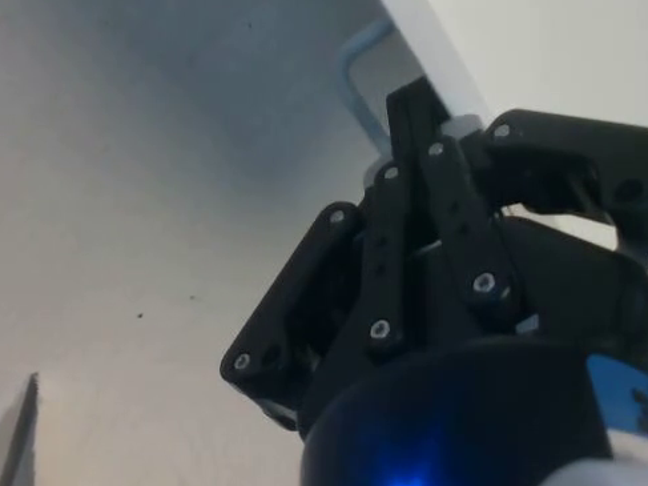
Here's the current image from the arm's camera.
straight-line distance the drawer handle at (345, 65) to the point at (300, 88) (cm):
3.1
the point at (71, 213) observed depth (cm):
47.0
the point at (237, 147) distance from lens (cm):
49.1
